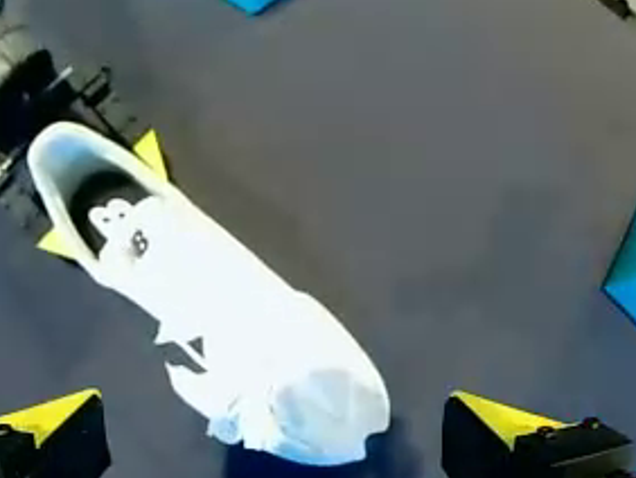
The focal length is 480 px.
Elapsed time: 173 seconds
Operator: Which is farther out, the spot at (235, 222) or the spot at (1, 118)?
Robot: spot at (235, 222)
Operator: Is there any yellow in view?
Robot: Yes, there are yellow parts on the grippers.
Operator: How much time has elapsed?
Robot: 173 seconds
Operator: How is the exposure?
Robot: Overexposed in the white areas, and slightly blurry.
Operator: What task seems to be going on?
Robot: Robot grippers seem to be handling a white shoe.
